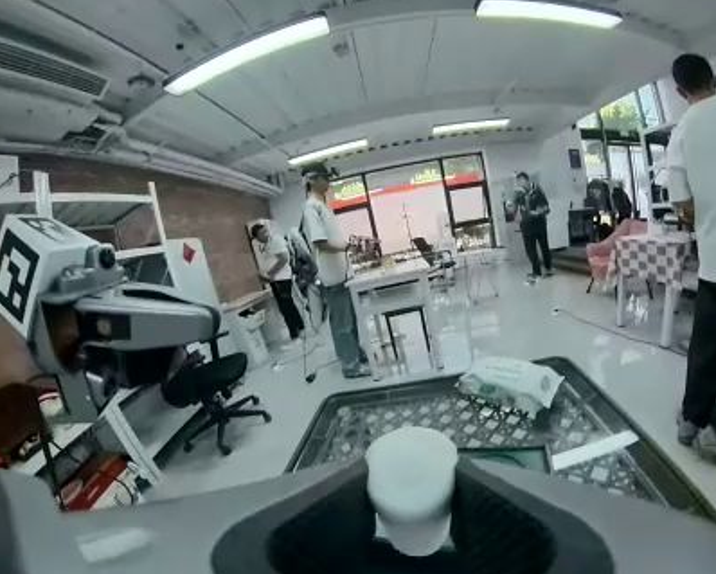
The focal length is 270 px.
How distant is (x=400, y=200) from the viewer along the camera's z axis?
16.083 ft

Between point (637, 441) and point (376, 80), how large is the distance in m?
3.562

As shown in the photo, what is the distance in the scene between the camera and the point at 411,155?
4744 mm

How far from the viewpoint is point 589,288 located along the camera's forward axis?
98.84 inches

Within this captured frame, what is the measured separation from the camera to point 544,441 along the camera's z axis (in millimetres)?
331

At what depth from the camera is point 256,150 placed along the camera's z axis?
3.636 m

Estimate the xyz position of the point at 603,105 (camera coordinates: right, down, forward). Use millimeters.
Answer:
(3342, -2846, 2615)

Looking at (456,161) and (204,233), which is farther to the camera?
(456,161)

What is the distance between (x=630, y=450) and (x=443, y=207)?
5.017m

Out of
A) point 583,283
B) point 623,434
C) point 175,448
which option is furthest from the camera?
point 583,283

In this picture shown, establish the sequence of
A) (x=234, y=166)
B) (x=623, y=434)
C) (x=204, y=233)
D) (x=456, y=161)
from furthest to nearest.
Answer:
(x=456, y=161)
(x=234, y=166)
(x=204, y=233)
(x=623, y=434)

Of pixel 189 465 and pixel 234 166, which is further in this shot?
pixel 234 166

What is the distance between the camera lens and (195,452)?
1.623 m

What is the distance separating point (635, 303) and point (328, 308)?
2.984 meters

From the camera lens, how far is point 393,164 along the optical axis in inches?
189.92

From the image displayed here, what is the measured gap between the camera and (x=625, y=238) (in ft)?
4.705

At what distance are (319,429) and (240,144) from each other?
414.7 centimetres

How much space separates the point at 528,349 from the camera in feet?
5.873

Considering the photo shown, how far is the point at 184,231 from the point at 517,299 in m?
4.131

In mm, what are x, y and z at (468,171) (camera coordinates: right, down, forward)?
(1956, -2189, 4609)

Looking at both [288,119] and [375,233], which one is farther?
[375,233]

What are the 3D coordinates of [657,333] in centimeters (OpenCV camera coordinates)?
(223.6, 28.0, 126.3)

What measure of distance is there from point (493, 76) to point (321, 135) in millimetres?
2300
